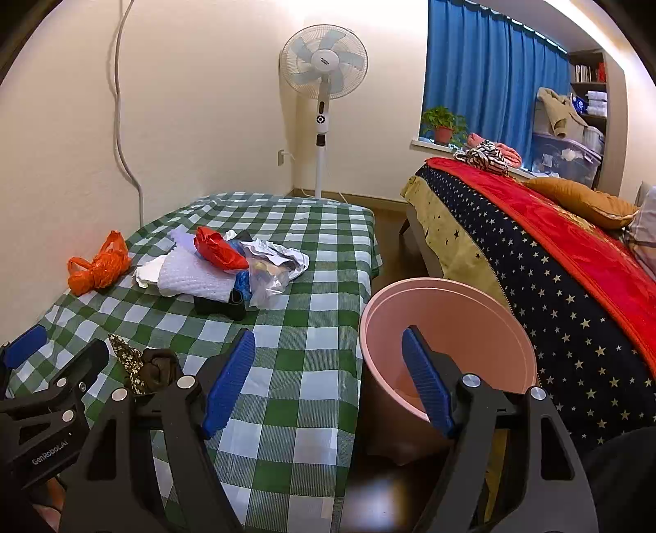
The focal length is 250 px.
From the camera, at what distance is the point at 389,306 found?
35.8 cm

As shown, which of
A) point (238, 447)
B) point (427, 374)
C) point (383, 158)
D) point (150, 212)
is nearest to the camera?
point (427, 374)

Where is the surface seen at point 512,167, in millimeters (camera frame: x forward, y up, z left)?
(1296, 712, -1285)

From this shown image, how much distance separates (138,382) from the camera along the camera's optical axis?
15.8cm

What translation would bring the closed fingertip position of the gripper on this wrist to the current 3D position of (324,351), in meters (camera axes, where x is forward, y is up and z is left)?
(0.109, -0.044, 0.004)

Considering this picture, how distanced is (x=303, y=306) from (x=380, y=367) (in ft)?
0.723

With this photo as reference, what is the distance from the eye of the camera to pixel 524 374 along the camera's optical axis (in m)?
0.233

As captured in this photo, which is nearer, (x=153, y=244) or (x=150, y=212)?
(x=153, y=244)

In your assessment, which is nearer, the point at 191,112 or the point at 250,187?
the point at 191,112

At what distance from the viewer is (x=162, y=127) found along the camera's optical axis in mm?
416

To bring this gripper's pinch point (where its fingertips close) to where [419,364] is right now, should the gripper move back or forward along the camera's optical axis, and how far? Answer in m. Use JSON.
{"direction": "back", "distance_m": 0.039}

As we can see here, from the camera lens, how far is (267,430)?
0.166 metres

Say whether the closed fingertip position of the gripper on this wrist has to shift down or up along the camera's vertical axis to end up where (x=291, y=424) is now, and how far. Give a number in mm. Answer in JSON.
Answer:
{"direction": "down", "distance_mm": 87}

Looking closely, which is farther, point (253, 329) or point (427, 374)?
point (253, 329)

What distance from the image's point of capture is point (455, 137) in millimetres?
1577

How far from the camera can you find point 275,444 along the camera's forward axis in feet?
0.512

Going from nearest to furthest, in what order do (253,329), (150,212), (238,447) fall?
(238,447) → (253,329) → (150,212)

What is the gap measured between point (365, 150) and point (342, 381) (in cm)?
152.7

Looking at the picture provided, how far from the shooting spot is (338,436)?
16.4 centimetres

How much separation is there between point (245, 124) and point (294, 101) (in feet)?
2.252

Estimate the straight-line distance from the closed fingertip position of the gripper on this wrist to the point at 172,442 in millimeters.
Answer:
95

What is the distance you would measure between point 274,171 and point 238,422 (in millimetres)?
1269

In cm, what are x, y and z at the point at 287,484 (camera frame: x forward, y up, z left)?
(12.9, -15.2, 2.8)

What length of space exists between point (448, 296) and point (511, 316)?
11.2 centimetres

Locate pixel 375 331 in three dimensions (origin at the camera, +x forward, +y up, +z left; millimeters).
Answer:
(338, -86, -66)

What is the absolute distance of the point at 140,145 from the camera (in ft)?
1.213

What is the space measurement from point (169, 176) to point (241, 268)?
0.422 metres
